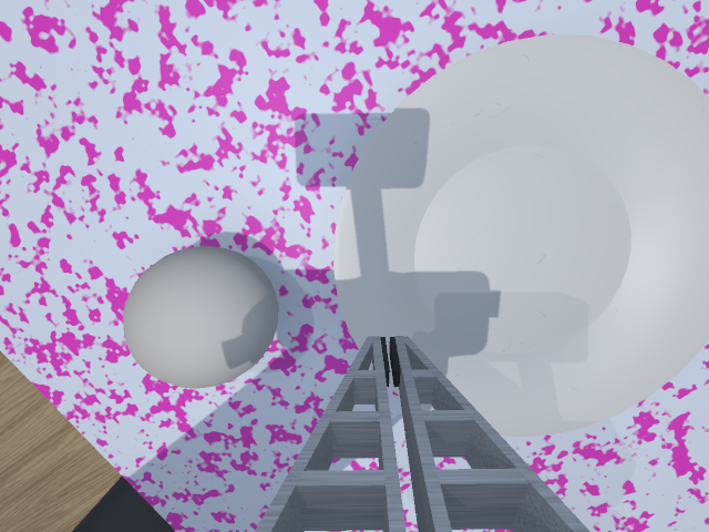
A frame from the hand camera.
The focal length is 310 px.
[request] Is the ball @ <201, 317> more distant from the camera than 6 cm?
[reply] yes
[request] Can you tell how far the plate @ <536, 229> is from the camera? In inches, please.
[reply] The plate @ <536, 229> sits about 6.6 in away.
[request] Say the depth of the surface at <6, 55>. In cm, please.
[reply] 16.5 cm, roughly.
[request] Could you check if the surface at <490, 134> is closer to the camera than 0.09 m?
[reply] no
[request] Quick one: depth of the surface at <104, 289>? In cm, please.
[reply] Its depth is about 18.8 cm.
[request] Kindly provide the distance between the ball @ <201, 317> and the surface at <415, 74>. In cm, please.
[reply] Close to 15.2 cm.
